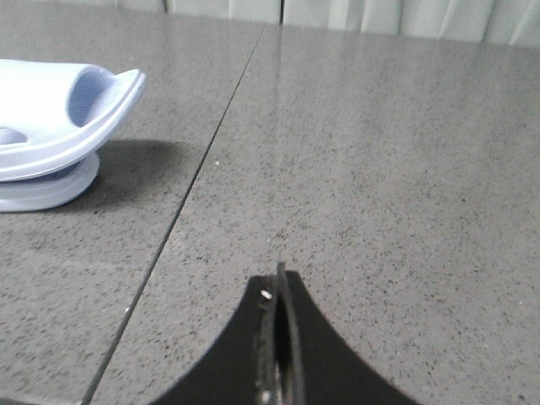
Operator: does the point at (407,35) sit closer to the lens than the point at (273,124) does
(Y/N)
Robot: N
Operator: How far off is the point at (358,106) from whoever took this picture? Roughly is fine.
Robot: about 19 in
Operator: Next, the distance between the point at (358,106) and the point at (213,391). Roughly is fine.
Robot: about 18 in
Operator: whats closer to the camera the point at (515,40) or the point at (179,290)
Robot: the point at (179,290)
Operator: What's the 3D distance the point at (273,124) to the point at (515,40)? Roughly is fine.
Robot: about 19 in
